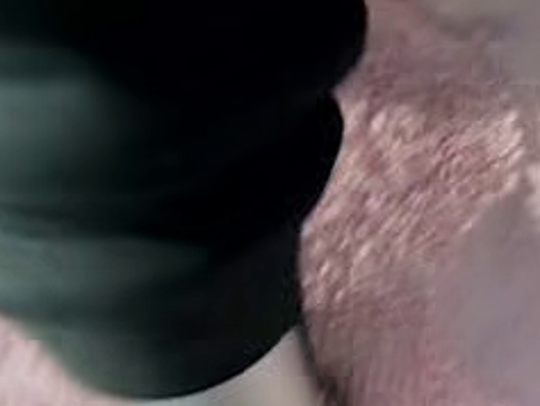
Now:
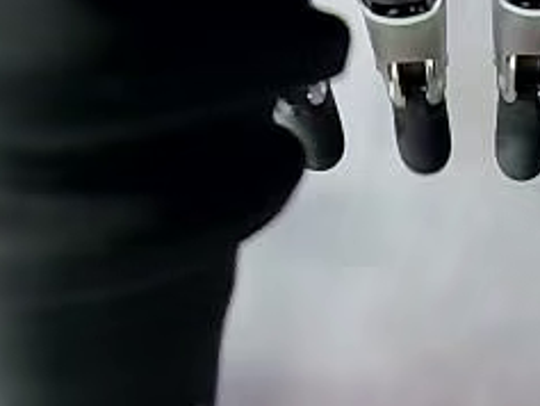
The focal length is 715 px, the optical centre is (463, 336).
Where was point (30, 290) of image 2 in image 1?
on the gripper
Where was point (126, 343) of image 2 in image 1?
on the gripper
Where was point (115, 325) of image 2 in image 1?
on the gripper
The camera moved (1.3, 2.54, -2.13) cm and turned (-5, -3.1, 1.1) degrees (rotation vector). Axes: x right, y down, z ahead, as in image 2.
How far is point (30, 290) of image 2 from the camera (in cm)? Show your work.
Match in image 1: it moves with the camera, so can't triangulate
Estimated depth ≈ 5.7 cm
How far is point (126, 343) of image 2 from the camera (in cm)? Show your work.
Match in image 1: it moves with the camera, so can't triangulate
Estimated depth ≈ 6.3 cm
